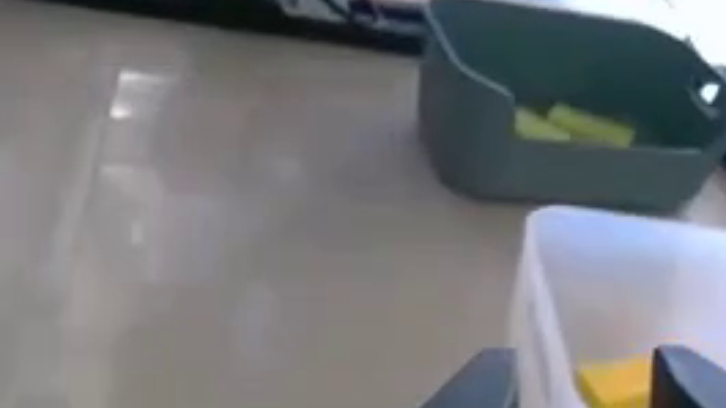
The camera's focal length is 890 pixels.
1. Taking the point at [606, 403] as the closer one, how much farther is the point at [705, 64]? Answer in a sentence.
Subtracting the depth of the point at [606, 403] from that of the point at [705, 64] gives 223 mm.
